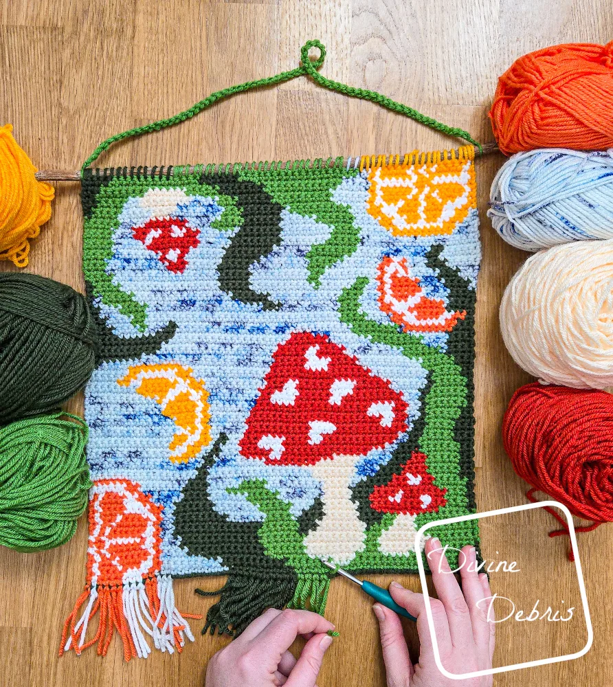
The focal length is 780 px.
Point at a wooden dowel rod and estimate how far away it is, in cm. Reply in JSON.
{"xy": [77, 172], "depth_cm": 77.7}
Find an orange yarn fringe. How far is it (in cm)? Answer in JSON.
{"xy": [128, 618], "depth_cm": 76.1}
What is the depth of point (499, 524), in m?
0.77
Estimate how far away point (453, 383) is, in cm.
76.4
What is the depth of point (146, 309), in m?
0.78
